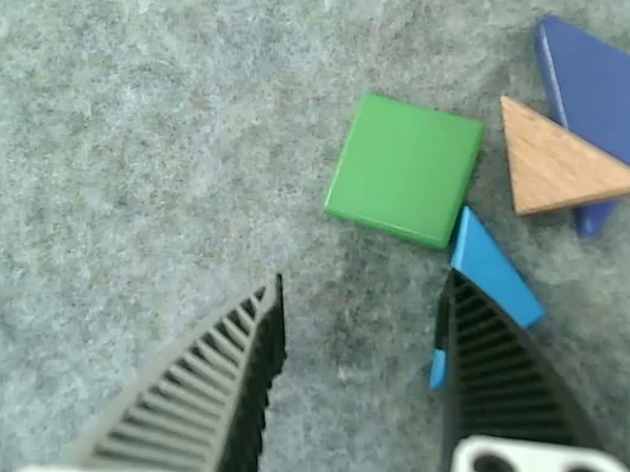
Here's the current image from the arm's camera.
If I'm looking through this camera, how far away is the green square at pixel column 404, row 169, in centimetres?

13.5

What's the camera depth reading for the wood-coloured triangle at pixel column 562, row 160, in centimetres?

12.4

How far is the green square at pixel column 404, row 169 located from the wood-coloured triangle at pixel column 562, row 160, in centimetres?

3.6

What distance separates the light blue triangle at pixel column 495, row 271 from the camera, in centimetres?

12.5

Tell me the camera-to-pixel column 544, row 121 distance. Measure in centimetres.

12.8

